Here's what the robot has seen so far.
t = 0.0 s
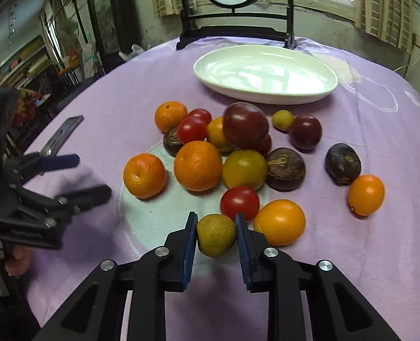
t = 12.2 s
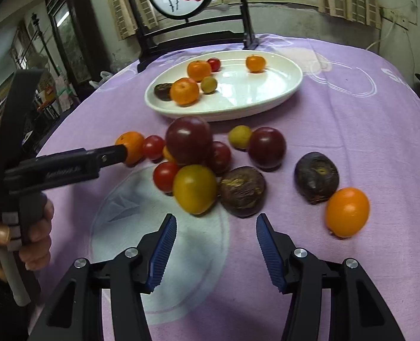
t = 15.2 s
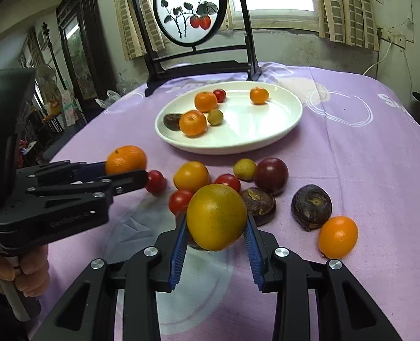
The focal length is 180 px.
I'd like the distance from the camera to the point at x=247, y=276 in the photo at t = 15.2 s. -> 138 mm
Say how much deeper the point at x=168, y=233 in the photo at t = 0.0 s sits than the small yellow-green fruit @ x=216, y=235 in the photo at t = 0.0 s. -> 54 mm
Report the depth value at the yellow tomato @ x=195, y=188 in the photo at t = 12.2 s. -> 141 mm
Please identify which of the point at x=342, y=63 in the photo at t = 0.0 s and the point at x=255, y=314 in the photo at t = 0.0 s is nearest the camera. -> The point at x=255, y=314 in the photo at t = 0.0 s
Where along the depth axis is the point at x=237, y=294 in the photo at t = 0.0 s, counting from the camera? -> 113 mm
